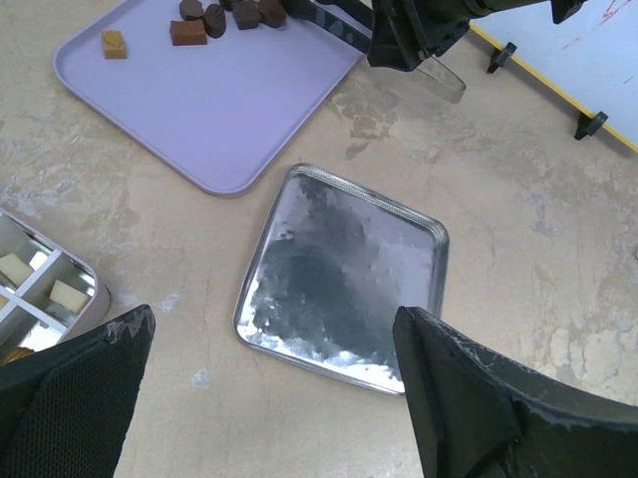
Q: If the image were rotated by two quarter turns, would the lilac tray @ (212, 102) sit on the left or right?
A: right
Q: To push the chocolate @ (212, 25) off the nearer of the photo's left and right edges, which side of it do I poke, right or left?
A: right
